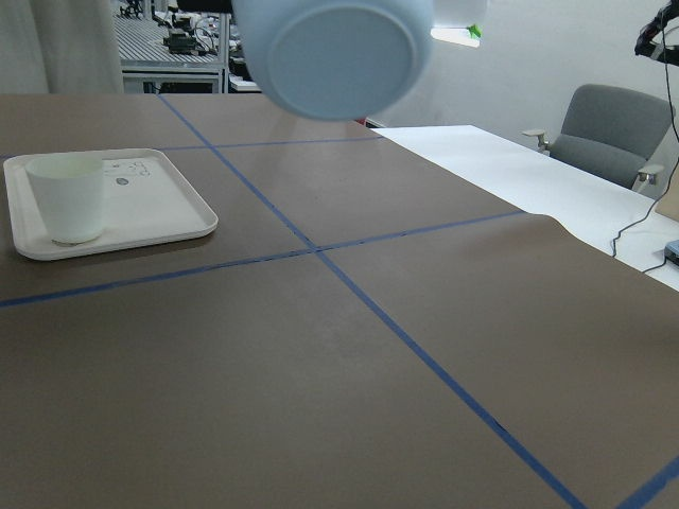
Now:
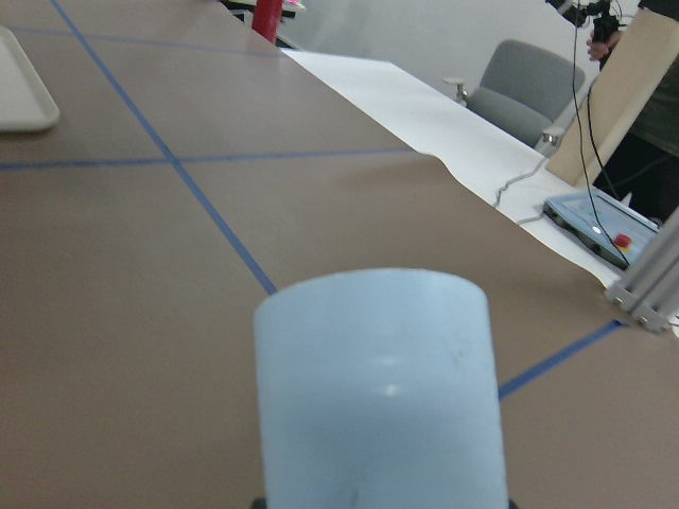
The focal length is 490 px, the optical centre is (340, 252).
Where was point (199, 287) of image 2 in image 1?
[369, 367]
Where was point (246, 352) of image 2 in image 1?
[427, 428]
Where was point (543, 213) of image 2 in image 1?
[666, 259]
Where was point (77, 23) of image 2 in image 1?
[208, 136]
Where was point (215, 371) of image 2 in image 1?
[405, 448]
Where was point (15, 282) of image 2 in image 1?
[221, 374]
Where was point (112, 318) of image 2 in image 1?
[305, 402]
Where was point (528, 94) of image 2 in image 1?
[616, 136]
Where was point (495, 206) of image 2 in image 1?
[615, 257]
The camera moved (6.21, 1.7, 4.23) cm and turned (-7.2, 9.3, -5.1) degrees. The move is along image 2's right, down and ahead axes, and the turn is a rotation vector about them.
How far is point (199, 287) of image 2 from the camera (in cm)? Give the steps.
Same point in image 1: (369, 367)
Lens distortion: small
With the camera's turn undone = (369, 367) rotated by (7.2, -9.3, 5.1) degrees = (282, 302)
Shift in x = 282 − 199 = 83 px
Pixels from centre = 282 − 340 = -58 px
Depth = (focal length × move right − pixels from centre × move ahead) / shift = (490 × 6.21 − (-58) × 4.23) / 83 = (3042.9 − (-245.34)) / 83 = 3288.24 / 83 = 39.6 cm
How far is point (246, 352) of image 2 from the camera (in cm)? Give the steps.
Same point in image 1: (427, 428)
Lens distortion: small
With the camera's turn undone = (427, 428) rotated by (7.2, -9.3, 5.1) degrees = (332, 363)
Shift in x = 332 − 246 = 86 px
Pixels from centre = 332 − 340 = -8 px
Depth = (focal length × move right − pixels from centre × move ahead) / shift = (490 × 6.21 − (-8) × 4.23) / 86 = (3042.9 − (-33.84)) / 86 = 3076.74 / 86 = 35.8 cm
